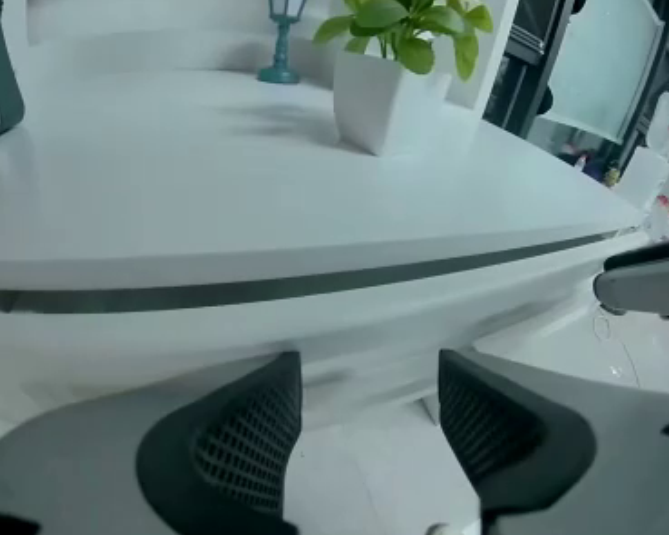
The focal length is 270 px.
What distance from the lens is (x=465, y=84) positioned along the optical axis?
44.0 centimetres

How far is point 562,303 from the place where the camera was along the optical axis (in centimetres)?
15.5

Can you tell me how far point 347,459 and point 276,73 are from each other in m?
0.878

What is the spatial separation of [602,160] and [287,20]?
2.836 metres

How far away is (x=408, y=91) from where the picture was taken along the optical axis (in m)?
0.145

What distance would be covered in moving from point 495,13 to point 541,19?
1.160m

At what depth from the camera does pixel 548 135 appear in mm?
1459

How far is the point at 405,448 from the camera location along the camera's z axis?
696mm

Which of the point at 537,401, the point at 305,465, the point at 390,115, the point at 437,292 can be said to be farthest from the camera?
the point at 305,465

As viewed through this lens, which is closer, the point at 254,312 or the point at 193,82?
the point at 254,312

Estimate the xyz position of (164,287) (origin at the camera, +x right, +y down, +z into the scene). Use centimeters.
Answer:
(-6.4, 0.9, 9.8)

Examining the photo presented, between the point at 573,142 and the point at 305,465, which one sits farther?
the point at 573,142

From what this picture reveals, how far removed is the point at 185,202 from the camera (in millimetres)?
115

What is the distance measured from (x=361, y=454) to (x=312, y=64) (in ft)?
3.143

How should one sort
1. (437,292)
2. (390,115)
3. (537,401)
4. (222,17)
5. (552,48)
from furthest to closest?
(552,48) → (222,17) → (390,115) → (437,292) → (537,401)

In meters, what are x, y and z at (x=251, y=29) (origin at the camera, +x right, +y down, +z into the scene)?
(-0.195, -0.494, 0.447)

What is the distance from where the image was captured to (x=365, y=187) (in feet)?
0.484

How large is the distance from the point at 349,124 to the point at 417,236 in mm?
117

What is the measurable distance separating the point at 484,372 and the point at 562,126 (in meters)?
2.356

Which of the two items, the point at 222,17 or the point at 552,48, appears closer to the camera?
the point at 222,17

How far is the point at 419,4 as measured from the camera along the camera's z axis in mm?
110

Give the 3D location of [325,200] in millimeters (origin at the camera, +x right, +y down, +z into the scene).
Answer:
(-5, -33, 132)

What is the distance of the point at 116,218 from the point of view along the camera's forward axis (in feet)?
0.331
